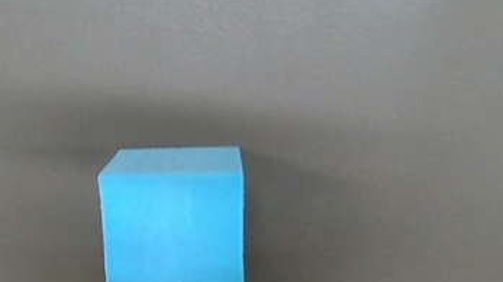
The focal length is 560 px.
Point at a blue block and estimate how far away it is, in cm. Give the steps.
Location: (171, 229)
Edges: (102, 229), (244, 227)
Span in the image = sqrt((244 - 102)^2 + (229 - 227)^2) = 142 px
Real span: about 5.3 cm
Depth = focal length * real span / span in the image = 560 * 5.3 / 142 = 20.9 cm
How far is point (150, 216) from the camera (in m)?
0.210
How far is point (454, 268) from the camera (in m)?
0.284
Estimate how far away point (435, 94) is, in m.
0.263
